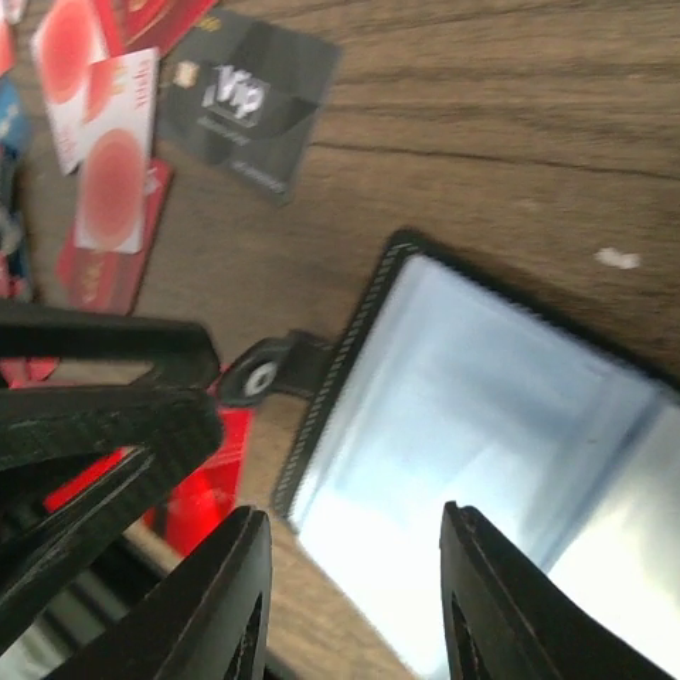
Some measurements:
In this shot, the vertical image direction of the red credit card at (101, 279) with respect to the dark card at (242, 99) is down.
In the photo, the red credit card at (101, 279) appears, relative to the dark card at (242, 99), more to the left.
